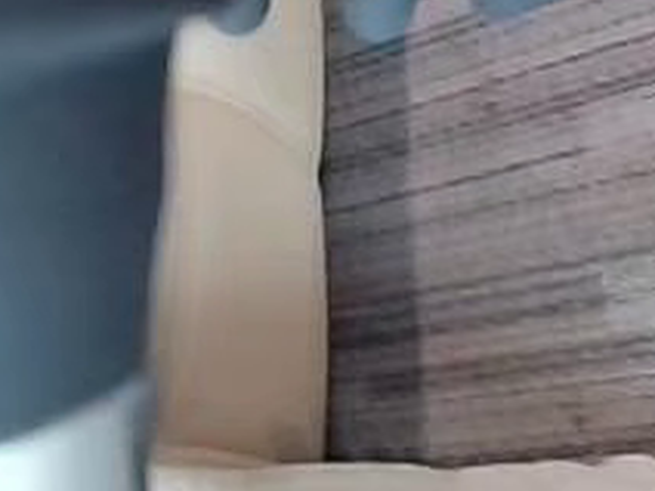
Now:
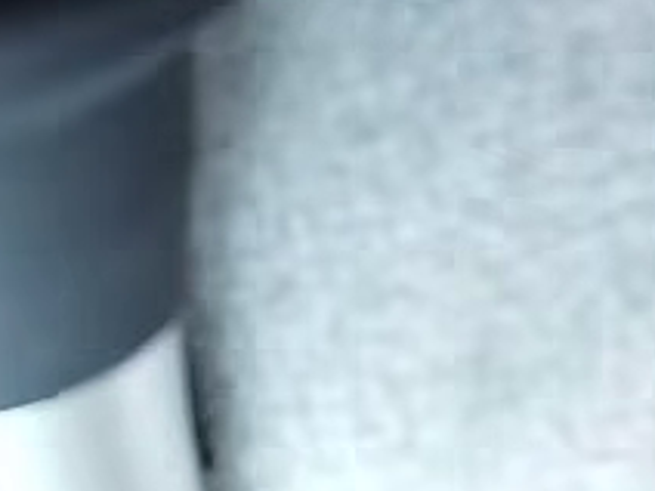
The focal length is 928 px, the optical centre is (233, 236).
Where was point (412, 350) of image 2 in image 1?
out of view
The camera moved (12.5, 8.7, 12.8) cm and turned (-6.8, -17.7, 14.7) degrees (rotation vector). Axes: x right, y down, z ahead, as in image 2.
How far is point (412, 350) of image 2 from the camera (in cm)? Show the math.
Match in image 1: out of view, so can't triangulate
Depth ≈ 7.1 cm
